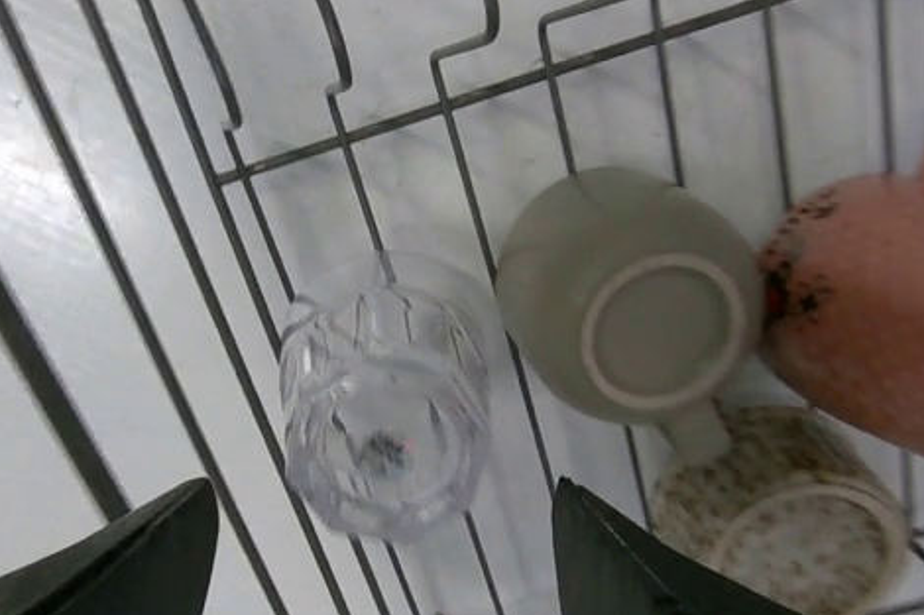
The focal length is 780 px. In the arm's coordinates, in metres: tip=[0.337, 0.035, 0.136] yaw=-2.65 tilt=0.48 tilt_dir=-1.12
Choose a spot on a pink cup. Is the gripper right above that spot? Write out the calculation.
Pink cup: at (893, 274)
Going straight down, the gripper lands at: (383, 430)
Error right in the picture ~ 0.121 m
Error up in the picture ~ 0.033 m
Picture right, in the arm's axes = (cos(yaw), sin(yaw)) = (cos(-2.65), sin(-2.65)) = (-0.882, -0.472)
Picture up, in the arm's axes = (-sin(yaw), cos(yaw)) = (0.472, -0.882)
Move = error right * picture right + error up * picture up = 0.121 * (-0.882, -0.472) + 0.033 * (0.472, -0.882) = (-0.091, -0.086) m
Goal = tip + move = (0.337, 0.035) + (-0.091, -0.086) = (0.246, -0.051) m
Distance to move = sqrt((-0.091)**2 + (-0.086)**2) = 0.125 m
Lined up (within 0.02 m)? 0.125 >= 0.02, so no
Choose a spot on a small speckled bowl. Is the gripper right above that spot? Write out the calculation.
Small speckled bowl: at (789, 515)
Going straight down, the gripper lands at: (383, 430)
Error right in the picture ~ 0.118 m
Error up in the picture ~ -0.044 m
Picture right, in the arm's axes = (cos(yaw), sin(yaw)) = (cos(-2.65), sin(-2.65)) = (-0.882, -0.472)
Picture up, in the arm's axes = (-sin(yaw), cos(yaw)) = (0.472, -0.882)
Move = error right * picture right + error up * picture up = 0.118 * (-0.882, -0.472) + (-0.044) * (0.472, -0.882) = (-0.125, -0.017) m
Goal = tip + move = (0.337, 0.035) + (-0.125, -0.017) = (0.212, 0.018) m
Distance to move = sqrt((-0.125)**2 + (-0.017)**2) = 0.126 m
Lined up (within 0.02 m)? 0.126 >= 0.02, so no
